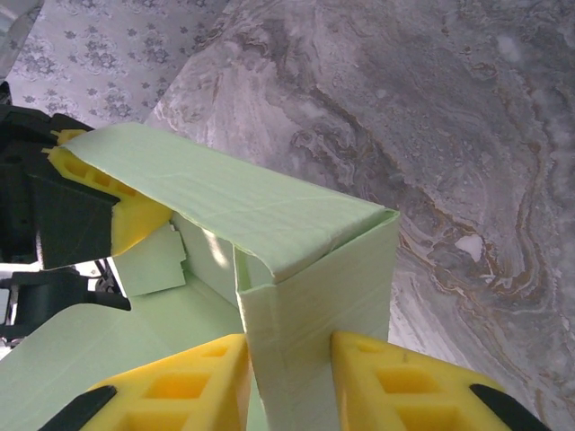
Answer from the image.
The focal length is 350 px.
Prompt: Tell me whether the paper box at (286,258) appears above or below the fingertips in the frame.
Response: Above.

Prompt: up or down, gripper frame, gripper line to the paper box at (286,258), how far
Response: Up 32 millimeters.

